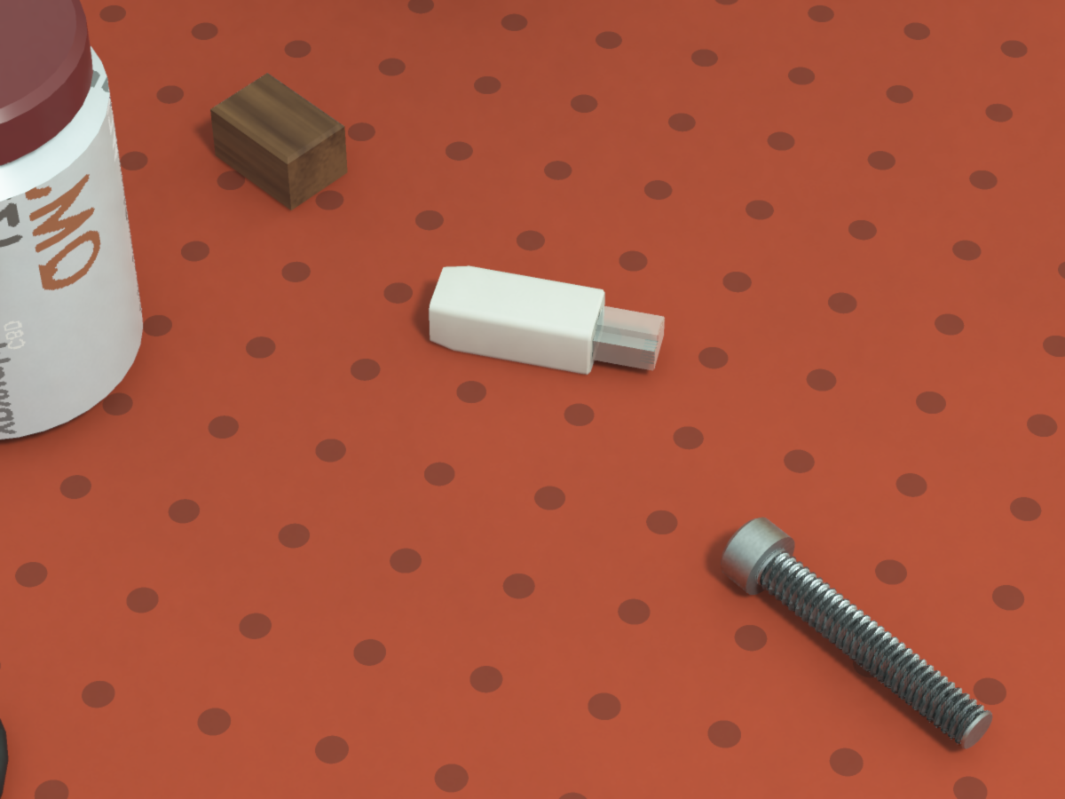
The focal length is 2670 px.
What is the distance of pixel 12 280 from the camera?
1.885ft

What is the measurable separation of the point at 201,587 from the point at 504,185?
14.4 cm

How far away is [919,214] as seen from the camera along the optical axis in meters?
0.670

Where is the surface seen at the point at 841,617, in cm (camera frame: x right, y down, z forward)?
(6.6, 4.7, 57.1)

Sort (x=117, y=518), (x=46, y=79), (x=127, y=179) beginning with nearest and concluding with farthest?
1. (x=46, y=79)
2. (x=117, y=518)
3. (x=127, y=179)

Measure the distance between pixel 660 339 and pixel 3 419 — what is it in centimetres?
15.4

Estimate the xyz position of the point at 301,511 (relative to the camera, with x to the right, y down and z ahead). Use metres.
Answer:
(-0.052, 0.025, 0.604)

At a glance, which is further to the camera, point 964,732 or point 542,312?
point 542,312

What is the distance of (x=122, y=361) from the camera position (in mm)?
620

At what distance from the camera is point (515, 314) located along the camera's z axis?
0.625 m

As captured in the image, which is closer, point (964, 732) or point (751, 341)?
point (964, 732)

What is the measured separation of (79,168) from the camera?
569 mm

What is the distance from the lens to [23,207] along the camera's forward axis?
1.843 ft

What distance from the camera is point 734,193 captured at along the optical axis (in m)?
0.675

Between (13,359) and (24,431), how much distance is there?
2.4cm

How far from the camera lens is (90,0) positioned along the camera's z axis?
0.722 metres

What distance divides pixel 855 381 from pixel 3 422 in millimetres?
198
